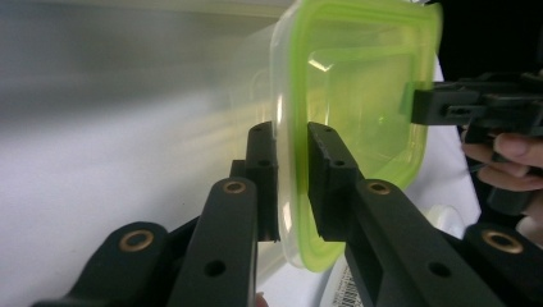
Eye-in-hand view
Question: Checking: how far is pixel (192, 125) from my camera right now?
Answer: Maybe 132 mm.

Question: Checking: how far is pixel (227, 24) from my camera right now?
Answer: Maybe 155 mm.

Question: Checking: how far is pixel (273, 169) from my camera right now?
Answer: Maybe 81 mm.

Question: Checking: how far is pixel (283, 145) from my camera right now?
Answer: Maybe 100 mm.

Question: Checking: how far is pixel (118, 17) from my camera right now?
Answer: Maybe 116 mm.

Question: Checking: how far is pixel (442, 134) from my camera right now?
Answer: Maybe 391 mm.

